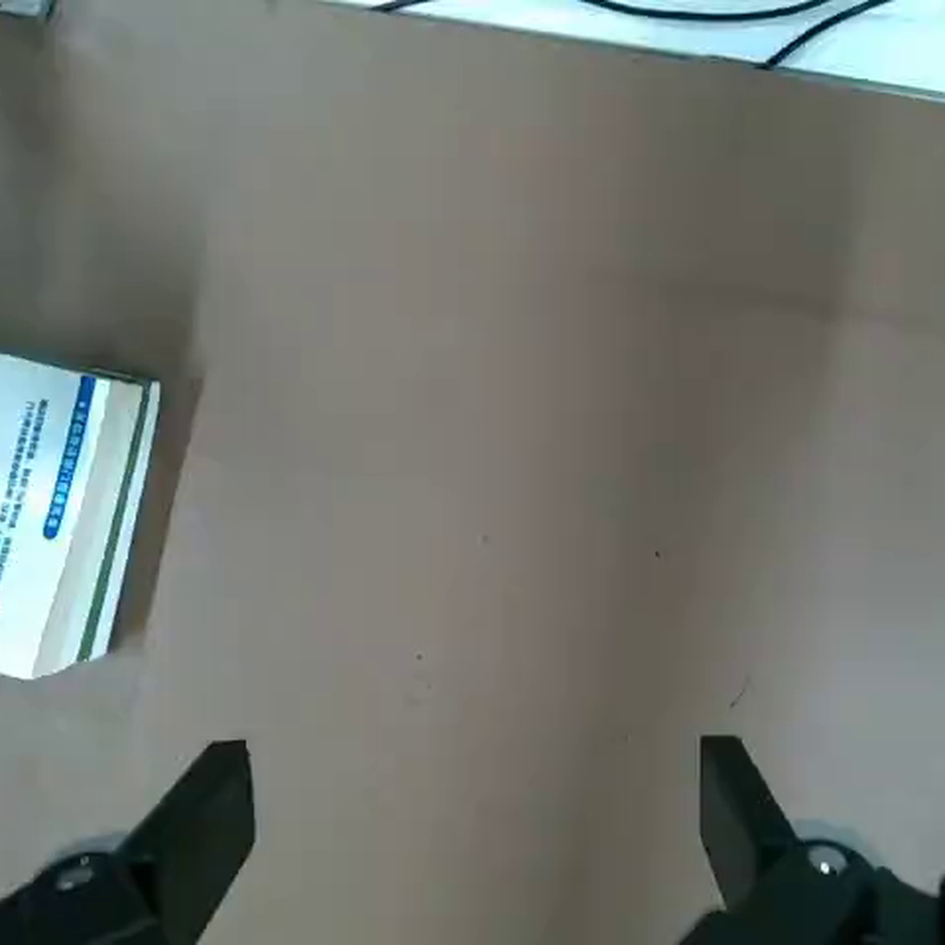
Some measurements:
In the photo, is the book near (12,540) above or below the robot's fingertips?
above
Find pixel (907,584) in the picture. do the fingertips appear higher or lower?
lower
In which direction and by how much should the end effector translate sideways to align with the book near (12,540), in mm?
left 270
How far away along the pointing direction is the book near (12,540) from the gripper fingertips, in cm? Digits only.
25.4
